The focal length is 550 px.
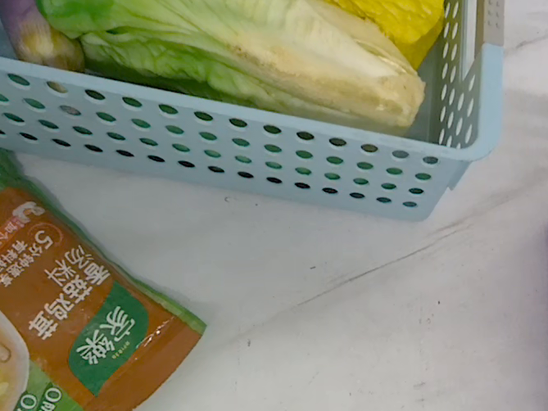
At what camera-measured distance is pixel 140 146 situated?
11.60 inches

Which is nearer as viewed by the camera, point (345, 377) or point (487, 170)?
point (345, 377)

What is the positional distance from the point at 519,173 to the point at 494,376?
124mm

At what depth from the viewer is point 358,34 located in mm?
282

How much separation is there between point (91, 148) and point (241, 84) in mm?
83

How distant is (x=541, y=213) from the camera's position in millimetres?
321

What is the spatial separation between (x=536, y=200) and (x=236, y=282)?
18.8 cm

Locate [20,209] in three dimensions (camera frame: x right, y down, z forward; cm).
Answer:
(-11.4, 0.5, 29.6)

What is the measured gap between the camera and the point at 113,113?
270 mm

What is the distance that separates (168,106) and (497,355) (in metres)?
0.202

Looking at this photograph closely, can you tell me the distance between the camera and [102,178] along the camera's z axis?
0.324 meters

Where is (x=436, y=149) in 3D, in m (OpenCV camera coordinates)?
(0.074, -0.023, 0.245)

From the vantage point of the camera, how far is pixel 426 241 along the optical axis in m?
0.312

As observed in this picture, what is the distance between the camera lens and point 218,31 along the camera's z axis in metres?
0.261

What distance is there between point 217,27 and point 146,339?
135 millimetres

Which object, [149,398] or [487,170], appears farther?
[487,170]

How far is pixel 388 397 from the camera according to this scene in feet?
0.899

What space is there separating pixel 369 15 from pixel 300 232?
0.364 ft

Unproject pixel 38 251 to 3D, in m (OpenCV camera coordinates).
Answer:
(-0.105, 0.023, 0.286)

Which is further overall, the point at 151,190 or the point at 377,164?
the point at 151,190

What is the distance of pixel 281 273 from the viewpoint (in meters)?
0.303
